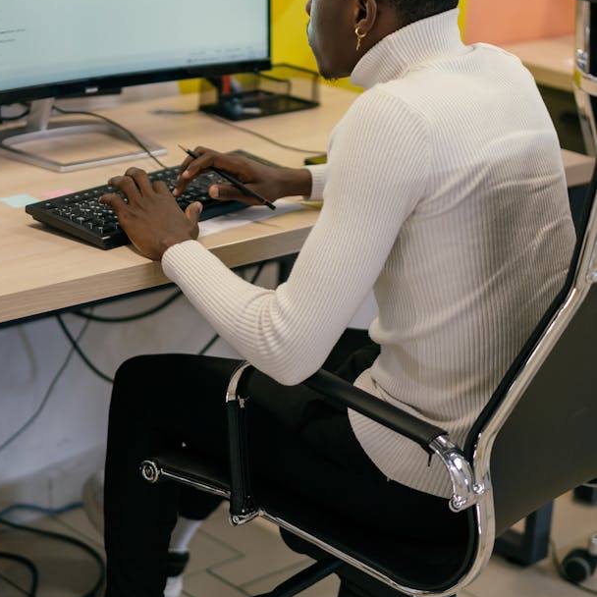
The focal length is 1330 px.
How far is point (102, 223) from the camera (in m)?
1.80
